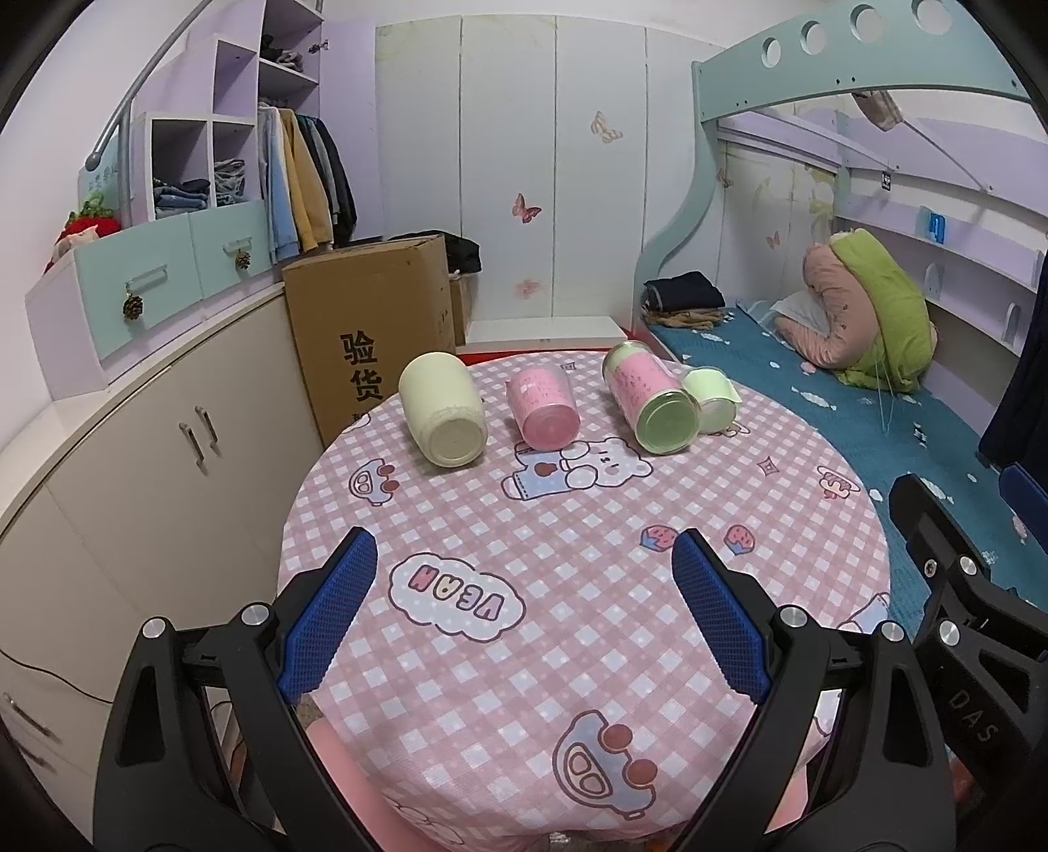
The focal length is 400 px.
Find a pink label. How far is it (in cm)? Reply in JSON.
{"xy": [638, 377], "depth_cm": 38.0}
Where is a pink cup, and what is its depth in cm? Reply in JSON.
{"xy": [543, 409], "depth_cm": 36.2}
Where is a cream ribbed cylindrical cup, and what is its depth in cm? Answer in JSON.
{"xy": [442, 404], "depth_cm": 33.9}
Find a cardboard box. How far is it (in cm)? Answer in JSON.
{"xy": [464, 288], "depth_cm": 149.9}
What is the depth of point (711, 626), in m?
0.082
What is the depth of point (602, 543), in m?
0.284
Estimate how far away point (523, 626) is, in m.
0.227
